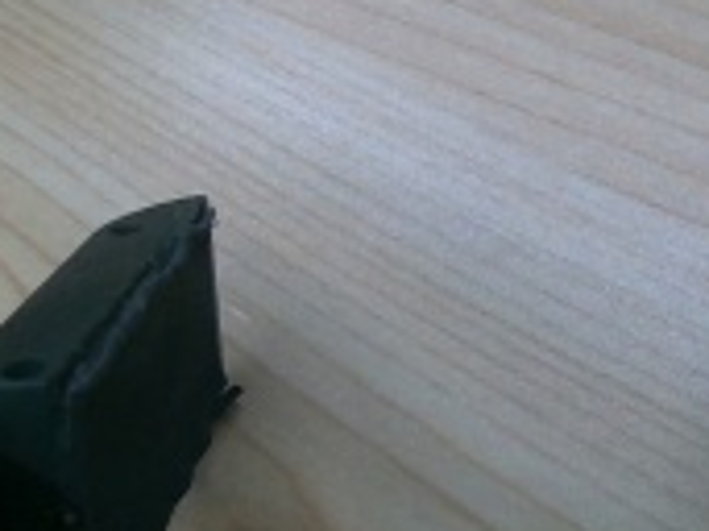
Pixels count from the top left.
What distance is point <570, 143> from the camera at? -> Around 0.115 m.
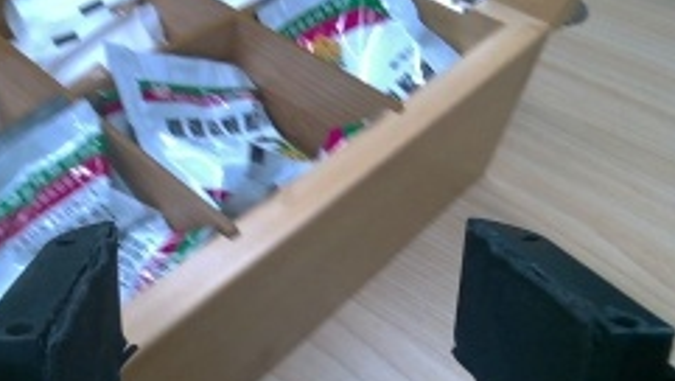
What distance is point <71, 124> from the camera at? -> Around 0.159 m.
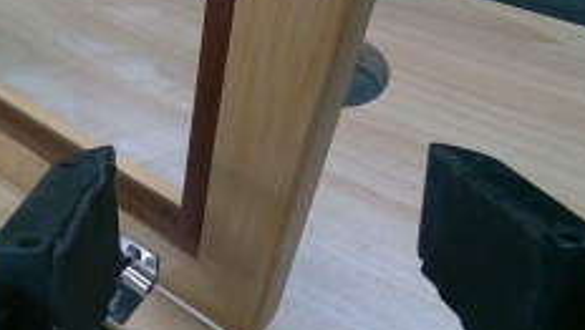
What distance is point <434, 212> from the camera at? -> Around 0.100 m.
